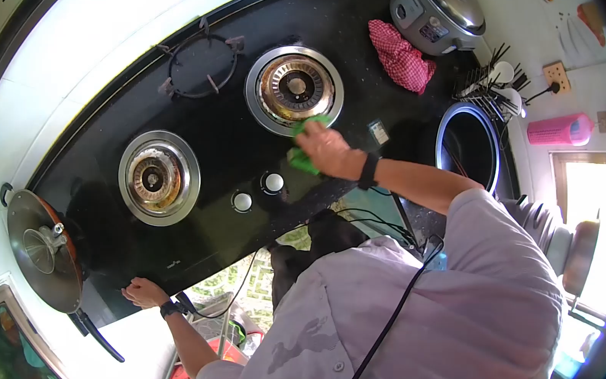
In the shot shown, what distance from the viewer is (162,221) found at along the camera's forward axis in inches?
19.00

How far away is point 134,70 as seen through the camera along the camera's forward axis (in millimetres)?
422

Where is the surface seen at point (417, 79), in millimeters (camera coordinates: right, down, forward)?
(319, -289, 531)

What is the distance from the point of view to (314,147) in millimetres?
444

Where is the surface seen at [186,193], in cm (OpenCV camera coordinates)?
(-26.8, 1.3, 49.4)

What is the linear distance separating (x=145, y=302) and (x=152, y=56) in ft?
2.126

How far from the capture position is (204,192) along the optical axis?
1.398m

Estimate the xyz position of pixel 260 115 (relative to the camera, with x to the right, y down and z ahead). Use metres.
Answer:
(-0.095, -0.168, 0.507)

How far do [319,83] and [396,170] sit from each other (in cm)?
27.0

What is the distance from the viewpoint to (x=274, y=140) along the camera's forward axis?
1.098 meters

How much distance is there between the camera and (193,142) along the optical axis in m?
1.183

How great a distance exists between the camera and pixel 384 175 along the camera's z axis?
0.396 m

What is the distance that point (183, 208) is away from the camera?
496 millimetres

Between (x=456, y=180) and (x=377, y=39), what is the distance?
433 mm

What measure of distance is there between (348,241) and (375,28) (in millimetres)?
581

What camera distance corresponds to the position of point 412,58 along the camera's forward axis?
1.634 ft
